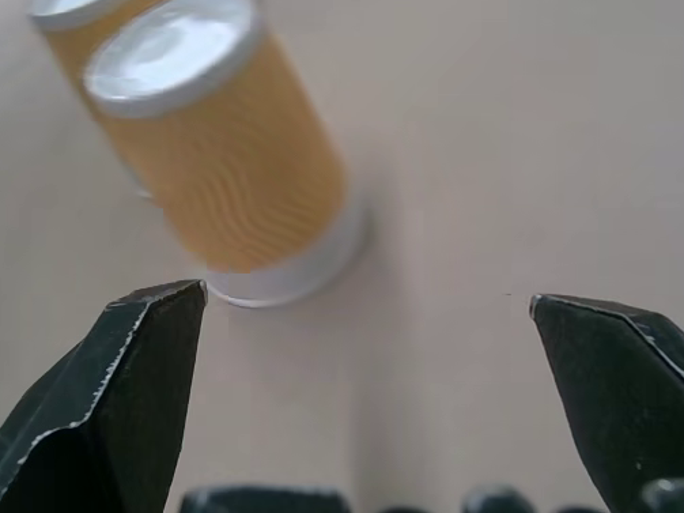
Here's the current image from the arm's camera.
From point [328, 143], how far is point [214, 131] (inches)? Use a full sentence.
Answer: The straight-line distance between point [328, 143] and point [214, 131] is 2.0 inches.
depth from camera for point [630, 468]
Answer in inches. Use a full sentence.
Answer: From where the picture was taken, point [630, 468] is about 2.9 inches away.
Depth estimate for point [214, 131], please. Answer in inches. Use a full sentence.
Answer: From the lens, point [214, 131] is about 5.6 inches away.
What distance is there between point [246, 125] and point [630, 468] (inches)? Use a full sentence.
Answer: The actual distance between point [246, 125] and point [630, 468] is close to 4.6 inches.
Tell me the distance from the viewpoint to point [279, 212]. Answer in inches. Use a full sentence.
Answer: Point [279, 212] lies at roughly 6.5 inches from the camera.
